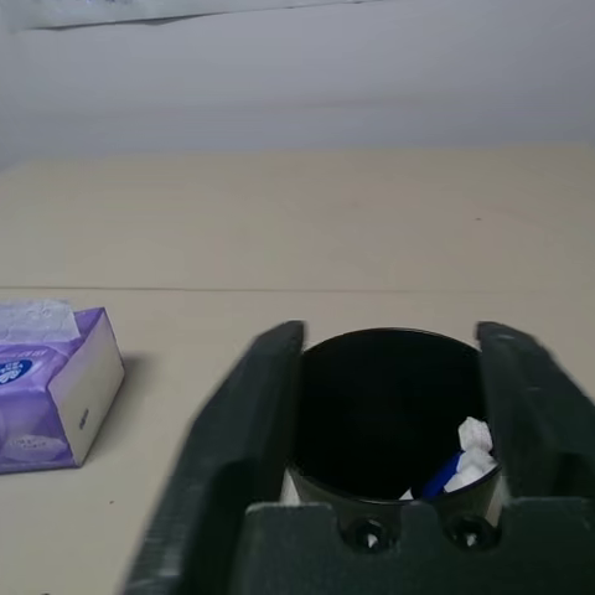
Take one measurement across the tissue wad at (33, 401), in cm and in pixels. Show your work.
True span ≈ 7.4 cm
Endpoints: (28, 345), (39, 469)
Apparent span = √((39 − 28)² + (469 − 345)²) = 124 px
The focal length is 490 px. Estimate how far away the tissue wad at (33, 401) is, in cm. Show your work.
Distance from the camera = focal length × true span / apparent span = 490 × 7.4 / 124 = 29.2 cm
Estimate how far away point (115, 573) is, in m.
0.235
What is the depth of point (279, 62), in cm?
117.7
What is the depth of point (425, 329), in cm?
40.9
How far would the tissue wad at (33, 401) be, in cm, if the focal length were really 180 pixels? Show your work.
Distance from the camera = focal length × true span / apparent span = 180 × 7.4 / 124 = 10.7 cm
